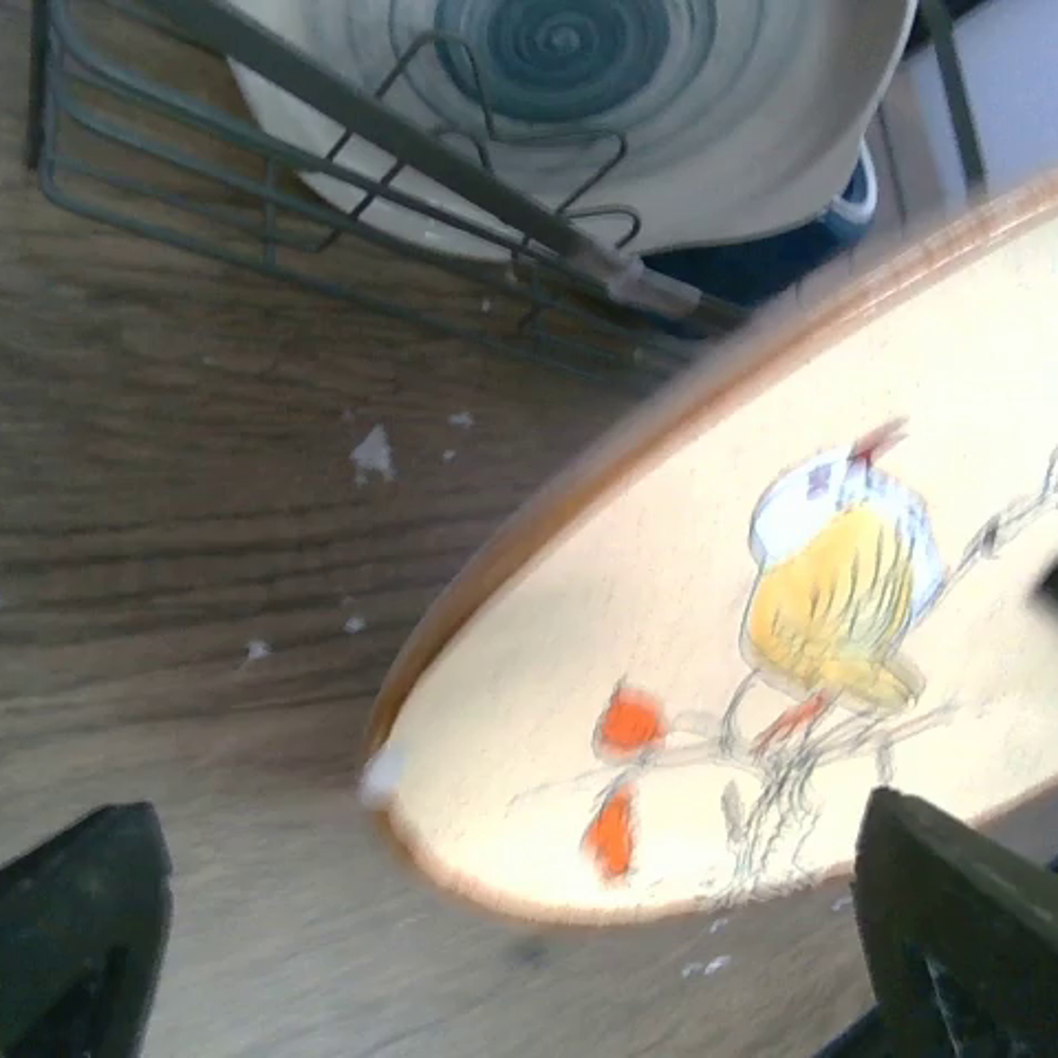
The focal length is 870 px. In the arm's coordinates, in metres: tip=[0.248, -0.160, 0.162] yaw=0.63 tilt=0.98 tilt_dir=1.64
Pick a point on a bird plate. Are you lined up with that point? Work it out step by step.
Bird plate: pixel (768, 611)
Going straight down, the gripper lands at: (114, 848)
Gap right in the picture ≈ 0.065 m
Gap up in the picture ≈ 0.039 m
Picture right, in the arm's axes = (cos(yaw), sin(yaw)) = (cos(0.63), sin(0.63)) = (0.808, 0.589)
Picture up, in the arm's axes = (-sin(yaw), cos(yaw)) = (-0.589, 0.808)
Move = gap right · picture right + gap up · picture up = 0.065 · (0.808, 0.589) + 0.039 · (-0.589, 0.808) = (0.030, 0.070) m
Goal = tip + move = (0.248, -0.160) + (0.030, 0.070) = (0.278, -0.090) m
Length of the move = √(0.030² + 0.070²) = 0.076 m
Lined up (within 0.02 m)? 0.076 ≥ 0.02, so no
